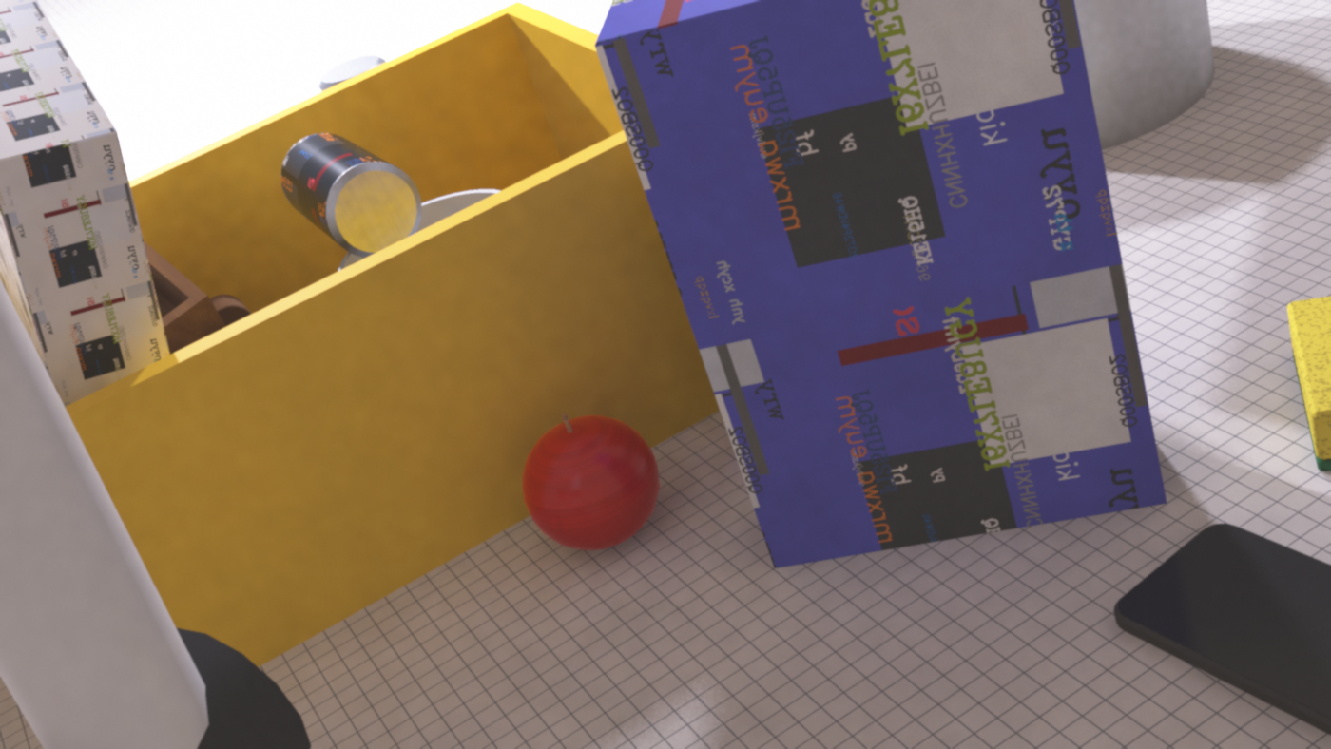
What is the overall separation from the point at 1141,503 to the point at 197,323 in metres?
0.504

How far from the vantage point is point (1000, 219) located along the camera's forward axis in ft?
2.205

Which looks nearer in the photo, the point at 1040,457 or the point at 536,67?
the point at 1040,457

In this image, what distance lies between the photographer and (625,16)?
667 millimetres

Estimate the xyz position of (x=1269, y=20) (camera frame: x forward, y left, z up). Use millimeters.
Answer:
(1128, -415, 243)

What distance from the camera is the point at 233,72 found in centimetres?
180.8

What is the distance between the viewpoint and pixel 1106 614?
0.693m

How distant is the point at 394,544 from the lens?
85.7 centimetres

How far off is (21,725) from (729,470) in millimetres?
397

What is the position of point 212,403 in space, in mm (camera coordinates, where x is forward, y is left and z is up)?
(786, 217, -14)

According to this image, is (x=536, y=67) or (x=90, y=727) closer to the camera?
(x=90, y=727)

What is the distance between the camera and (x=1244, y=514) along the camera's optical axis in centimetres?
71.9

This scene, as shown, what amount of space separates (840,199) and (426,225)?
0.361m

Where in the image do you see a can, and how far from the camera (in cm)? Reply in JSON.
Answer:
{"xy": [351, 193], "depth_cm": 88.2}

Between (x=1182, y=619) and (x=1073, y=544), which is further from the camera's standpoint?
(x=1073, y=544)

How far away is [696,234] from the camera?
2.269 feet

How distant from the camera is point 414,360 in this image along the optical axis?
2.711 ft
